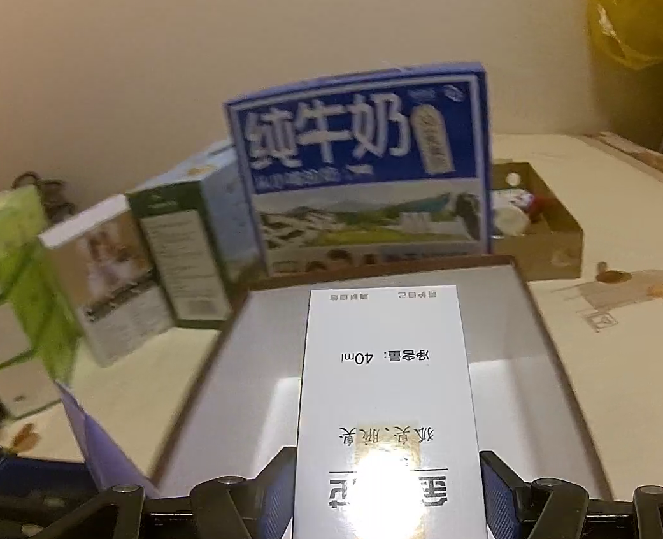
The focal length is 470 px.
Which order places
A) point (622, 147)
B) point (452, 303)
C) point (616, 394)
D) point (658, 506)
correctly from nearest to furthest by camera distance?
point (658, 506), point (452, 303), point (616, 394), point (622, 147)

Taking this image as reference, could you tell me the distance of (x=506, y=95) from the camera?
115.9 centimetres

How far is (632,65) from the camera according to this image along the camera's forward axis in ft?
3.10

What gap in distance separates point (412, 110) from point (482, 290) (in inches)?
6.70

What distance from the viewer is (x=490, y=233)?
0.41 m

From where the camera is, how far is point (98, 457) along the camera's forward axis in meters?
0.14

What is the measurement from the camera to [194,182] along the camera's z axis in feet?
1.70

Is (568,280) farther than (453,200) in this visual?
Yes

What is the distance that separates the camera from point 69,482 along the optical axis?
0.517 feet

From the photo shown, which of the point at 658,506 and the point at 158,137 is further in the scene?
the point at 158,137

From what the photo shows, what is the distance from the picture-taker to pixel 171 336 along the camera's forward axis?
62.5 centimetres

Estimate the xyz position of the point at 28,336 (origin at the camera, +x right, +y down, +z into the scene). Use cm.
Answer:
(-38.1, 6.6, 50.4)

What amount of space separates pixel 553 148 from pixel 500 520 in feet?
3.84

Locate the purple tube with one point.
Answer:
[100, 447]

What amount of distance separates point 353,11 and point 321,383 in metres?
1.15

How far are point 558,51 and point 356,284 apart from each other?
3.529ft

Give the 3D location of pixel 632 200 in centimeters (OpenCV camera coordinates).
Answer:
(54.2, -14.8, 74.7)

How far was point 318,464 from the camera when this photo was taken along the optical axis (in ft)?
0.41
